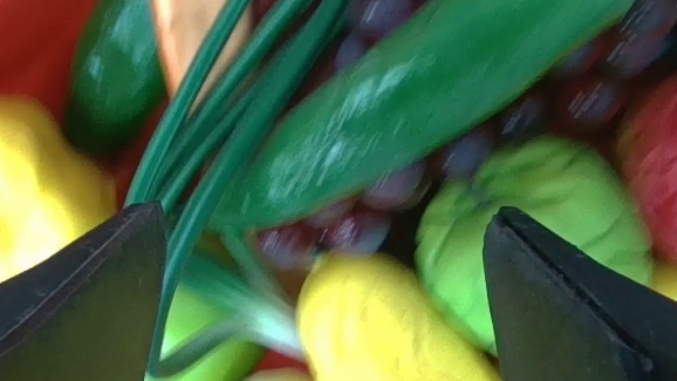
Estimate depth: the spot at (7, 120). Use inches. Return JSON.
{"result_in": 9.5}

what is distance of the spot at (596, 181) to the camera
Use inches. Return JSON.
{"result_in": 8.8}

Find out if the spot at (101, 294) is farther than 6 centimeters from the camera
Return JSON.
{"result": true}

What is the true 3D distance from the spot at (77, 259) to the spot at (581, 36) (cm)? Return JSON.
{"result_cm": 12.4}

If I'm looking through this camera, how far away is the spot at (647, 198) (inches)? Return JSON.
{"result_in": 9.2}

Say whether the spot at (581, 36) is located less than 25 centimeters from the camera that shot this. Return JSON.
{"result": true}

